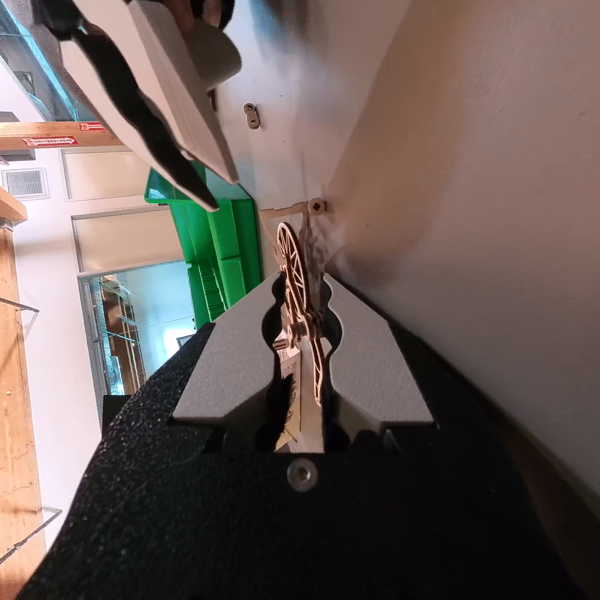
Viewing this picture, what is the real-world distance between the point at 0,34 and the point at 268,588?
20.085 feet

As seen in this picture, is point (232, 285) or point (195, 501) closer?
point (195, 501)

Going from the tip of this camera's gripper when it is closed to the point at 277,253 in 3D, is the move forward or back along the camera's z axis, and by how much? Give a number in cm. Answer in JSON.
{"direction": "forward", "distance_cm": 3.8}

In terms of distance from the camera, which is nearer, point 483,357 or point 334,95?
point 483,357

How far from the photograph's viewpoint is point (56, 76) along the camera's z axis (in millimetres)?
3906

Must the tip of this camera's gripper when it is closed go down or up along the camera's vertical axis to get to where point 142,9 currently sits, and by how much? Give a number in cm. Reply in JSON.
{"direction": "up", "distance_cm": 8.9}

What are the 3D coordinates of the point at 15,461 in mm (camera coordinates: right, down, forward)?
(-3174, 1802, 2805)

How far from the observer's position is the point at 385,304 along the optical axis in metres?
0.107

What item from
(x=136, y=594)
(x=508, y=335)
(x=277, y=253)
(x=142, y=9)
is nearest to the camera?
(x=136, y=594)

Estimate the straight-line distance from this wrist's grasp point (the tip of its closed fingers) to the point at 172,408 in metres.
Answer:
0.103

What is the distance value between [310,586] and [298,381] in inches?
9.08

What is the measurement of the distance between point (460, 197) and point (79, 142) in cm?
407.0

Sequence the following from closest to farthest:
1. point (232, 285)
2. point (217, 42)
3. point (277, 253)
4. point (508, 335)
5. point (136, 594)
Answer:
point (136, 594) → point (508, 335) → point (217, 42) → point (277, 253) → point (232, 285)

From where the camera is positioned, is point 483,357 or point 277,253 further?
point 277,253

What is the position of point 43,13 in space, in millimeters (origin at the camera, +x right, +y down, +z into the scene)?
(-118, -132, 116)

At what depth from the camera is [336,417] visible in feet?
0.240

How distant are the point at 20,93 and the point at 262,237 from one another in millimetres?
5513

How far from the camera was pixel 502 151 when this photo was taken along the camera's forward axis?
5.6 cm

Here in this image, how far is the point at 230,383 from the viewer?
7.2 centimetres

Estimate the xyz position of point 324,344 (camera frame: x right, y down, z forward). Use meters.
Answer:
(0.018, 0.032, 0.182)

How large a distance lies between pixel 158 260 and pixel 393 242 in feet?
14.392

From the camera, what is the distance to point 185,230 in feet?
1.695

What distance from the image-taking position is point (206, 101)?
0.110 meters

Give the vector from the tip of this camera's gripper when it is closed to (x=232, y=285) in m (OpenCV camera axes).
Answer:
(-0.081, -0.003, 0.149)

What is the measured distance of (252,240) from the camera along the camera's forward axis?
29.6 centimetres

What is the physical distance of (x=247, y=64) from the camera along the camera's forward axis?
193 mm

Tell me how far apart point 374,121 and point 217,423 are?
108 mm
